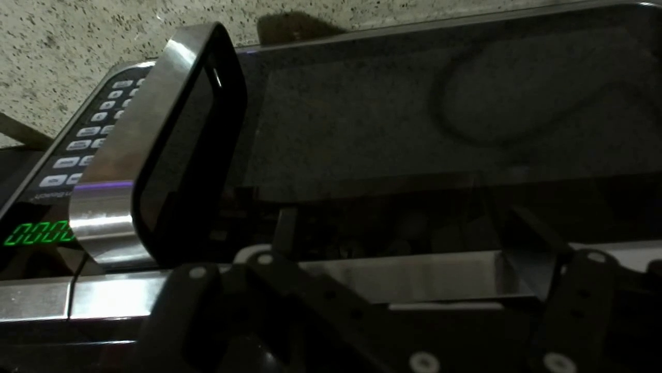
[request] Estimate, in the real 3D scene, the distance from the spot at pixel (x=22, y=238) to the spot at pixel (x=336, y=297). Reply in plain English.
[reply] I get 221mm.
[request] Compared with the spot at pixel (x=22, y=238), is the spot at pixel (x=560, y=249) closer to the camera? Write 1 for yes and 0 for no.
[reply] 1
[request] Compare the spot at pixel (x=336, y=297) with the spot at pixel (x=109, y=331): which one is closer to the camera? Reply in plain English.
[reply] Closer: the spot at pixel (x=336, y=297)
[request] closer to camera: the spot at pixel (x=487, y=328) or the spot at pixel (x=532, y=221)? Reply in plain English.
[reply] the spot at pixel (x=487, y=328)
